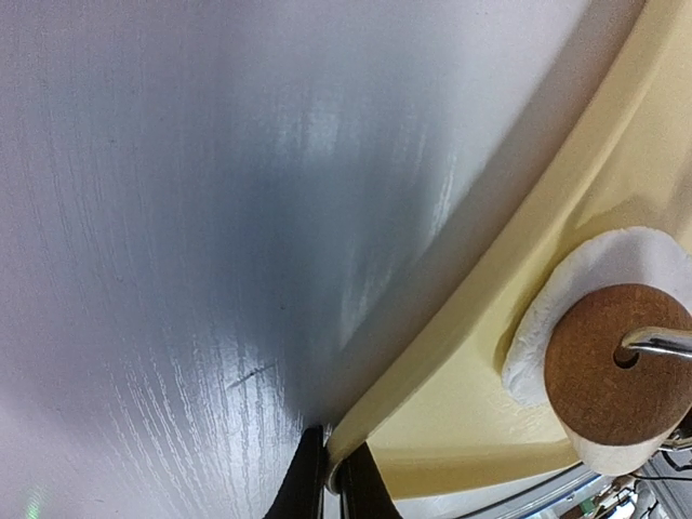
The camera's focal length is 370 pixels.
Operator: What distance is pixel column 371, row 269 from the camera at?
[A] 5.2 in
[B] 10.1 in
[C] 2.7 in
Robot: C
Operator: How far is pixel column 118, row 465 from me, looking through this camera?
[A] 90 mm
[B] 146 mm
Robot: A
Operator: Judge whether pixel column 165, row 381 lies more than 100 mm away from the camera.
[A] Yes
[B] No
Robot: B
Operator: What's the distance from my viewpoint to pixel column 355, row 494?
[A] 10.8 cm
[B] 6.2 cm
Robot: B
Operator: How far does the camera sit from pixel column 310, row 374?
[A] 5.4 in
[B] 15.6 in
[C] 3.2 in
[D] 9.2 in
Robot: C
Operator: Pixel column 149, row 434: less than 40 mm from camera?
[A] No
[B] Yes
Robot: A
